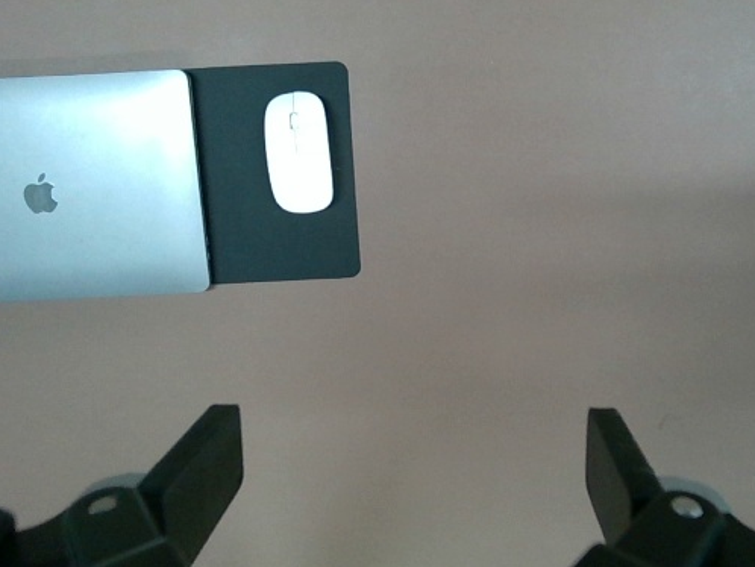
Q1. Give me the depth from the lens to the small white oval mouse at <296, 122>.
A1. about 548 millimetres

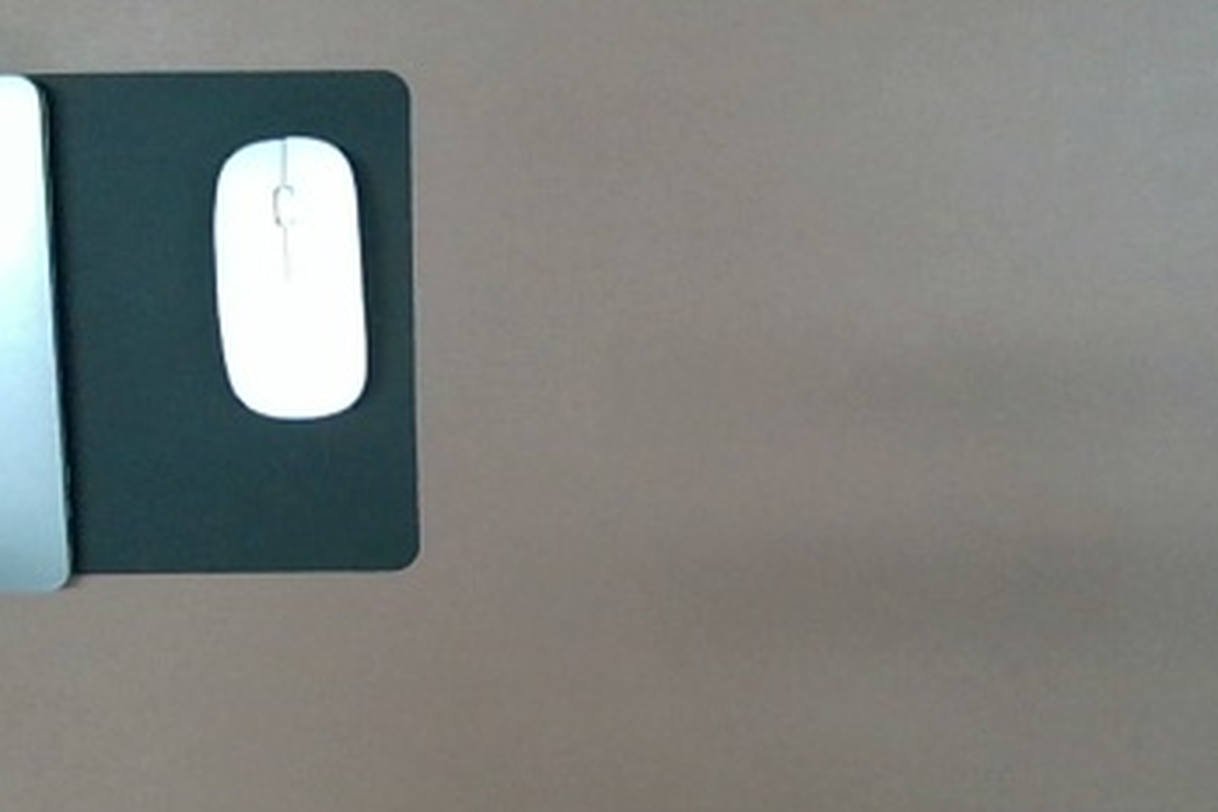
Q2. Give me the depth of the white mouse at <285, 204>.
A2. about 545 millimetres

